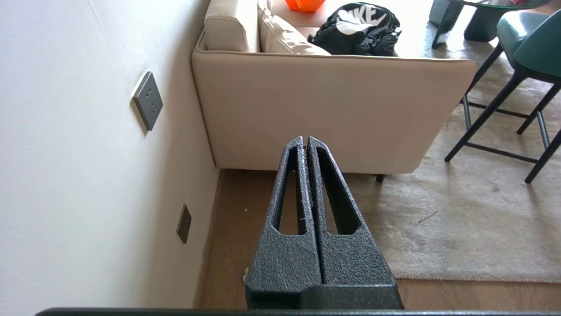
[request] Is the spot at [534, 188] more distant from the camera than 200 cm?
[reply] no
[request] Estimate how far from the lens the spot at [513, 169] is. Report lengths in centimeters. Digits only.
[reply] 142.6
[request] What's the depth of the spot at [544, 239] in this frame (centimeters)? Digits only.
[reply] 119.2
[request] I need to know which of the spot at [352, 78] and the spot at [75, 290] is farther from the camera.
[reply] spot at [352, 78]
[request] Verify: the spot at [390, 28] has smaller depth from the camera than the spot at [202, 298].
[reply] no
